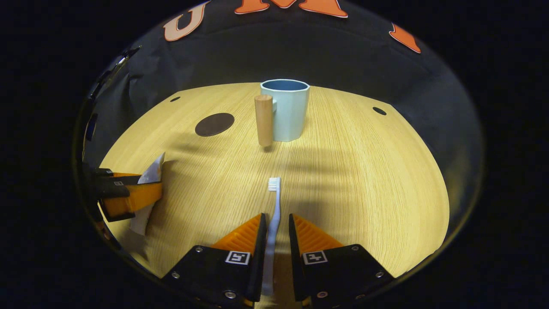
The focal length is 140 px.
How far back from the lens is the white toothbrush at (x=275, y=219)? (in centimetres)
13.5 centimetres

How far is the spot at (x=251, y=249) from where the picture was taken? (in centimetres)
7.7 centimetres

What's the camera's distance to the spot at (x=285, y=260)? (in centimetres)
10.4 centimetres

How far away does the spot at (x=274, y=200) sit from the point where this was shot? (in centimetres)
15.4 centimetres

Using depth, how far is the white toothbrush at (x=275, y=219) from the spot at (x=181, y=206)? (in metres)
0.126 metres

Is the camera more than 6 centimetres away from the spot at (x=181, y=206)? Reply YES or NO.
YES

